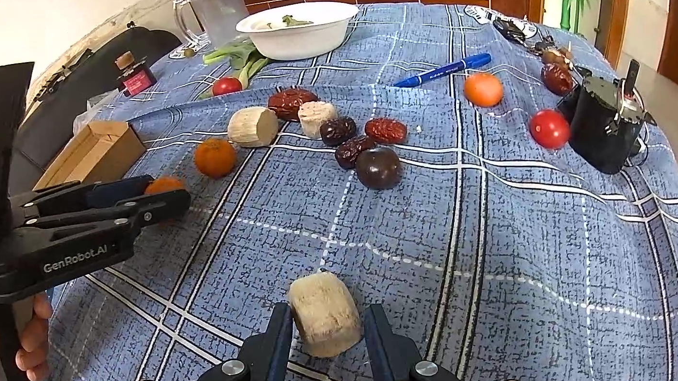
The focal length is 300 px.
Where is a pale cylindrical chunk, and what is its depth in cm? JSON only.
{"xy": [323, 326], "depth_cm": 10.5}
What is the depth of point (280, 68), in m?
0.312
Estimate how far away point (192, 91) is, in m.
0.332
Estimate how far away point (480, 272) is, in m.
0.132
